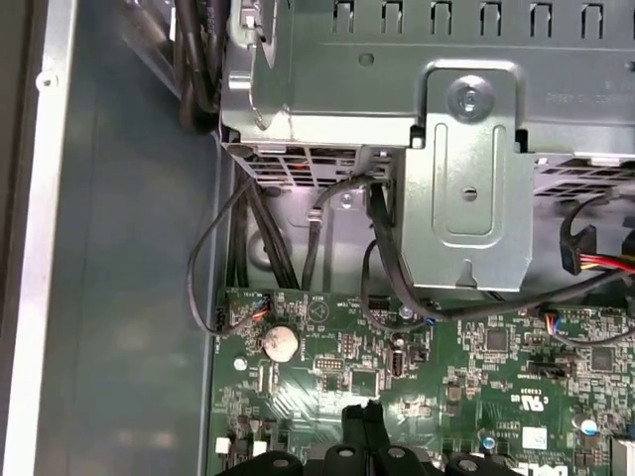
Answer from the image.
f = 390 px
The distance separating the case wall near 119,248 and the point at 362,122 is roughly 0.097 metres.
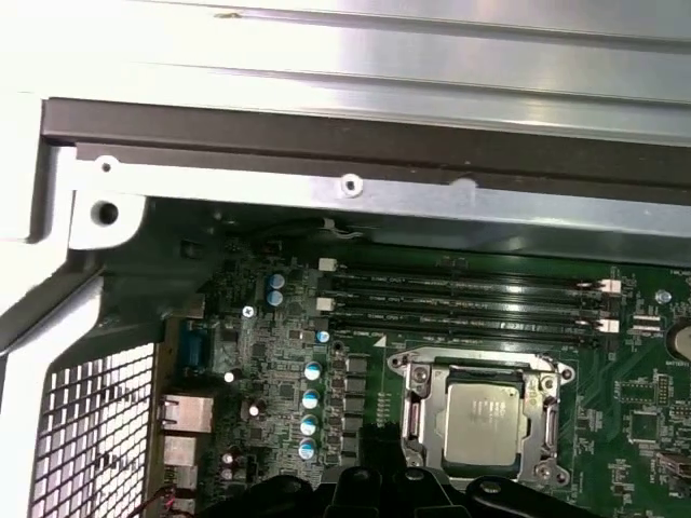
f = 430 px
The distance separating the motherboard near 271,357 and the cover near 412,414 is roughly 0.082 metres.
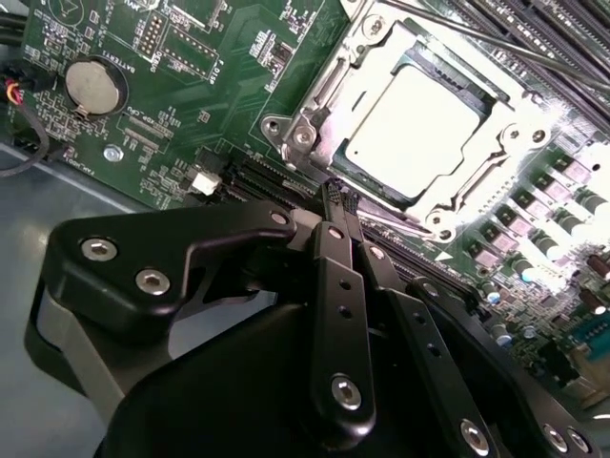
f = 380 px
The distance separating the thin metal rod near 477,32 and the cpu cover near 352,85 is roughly 0.048 metres.
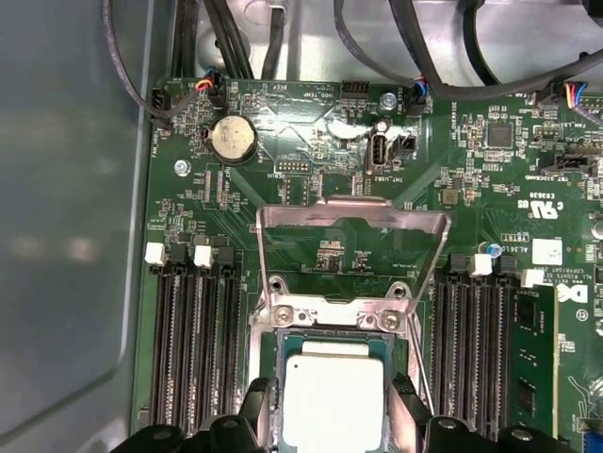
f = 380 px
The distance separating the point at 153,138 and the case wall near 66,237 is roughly 0.069 metres.
